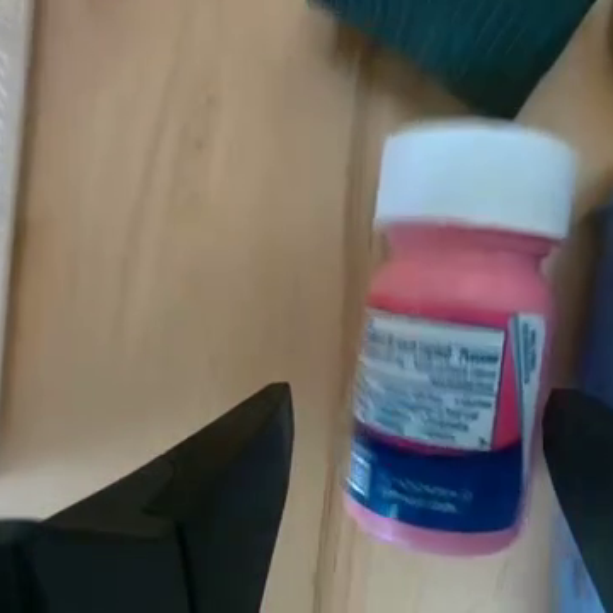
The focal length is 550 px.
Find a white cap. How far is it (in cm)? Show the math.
Position in the image: (479, 172)
Opposite edges: (382, 169), (573, 183)
Apparent size = √((573 - 382)² + (183 - 169)²) = 192 px
True size ≈ 3.9 cm
Depth = focal length · true size / apparent size = 550 · 3.9 / 192 = 11.2 cm
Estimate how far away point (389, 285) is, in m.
0.109
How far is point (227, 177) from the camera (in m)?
0.134
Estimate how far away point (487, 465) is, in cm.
10.2
